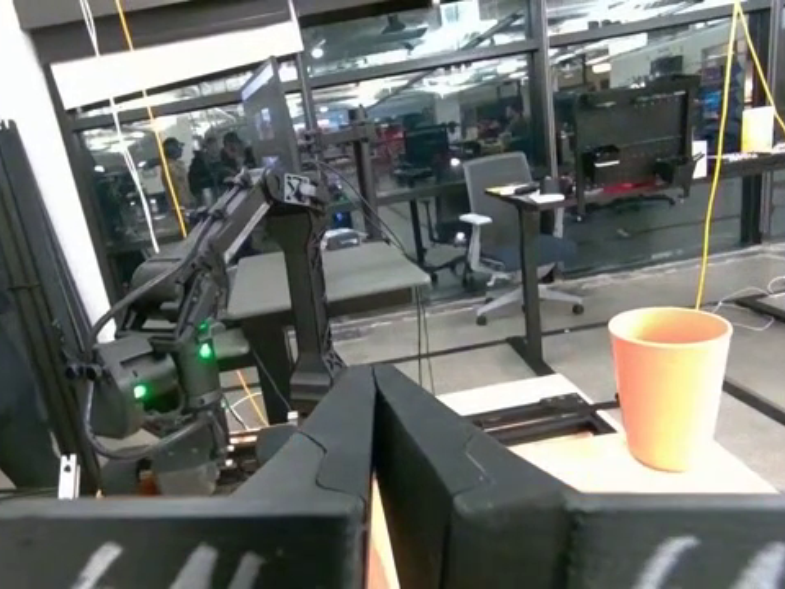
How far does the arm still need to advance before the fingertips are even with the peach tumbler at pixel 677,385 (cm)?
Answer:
approximately 27.4 centimeters
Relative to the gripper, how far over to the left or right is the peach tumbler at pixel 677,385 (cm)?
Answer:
right: 27.1 centimeters
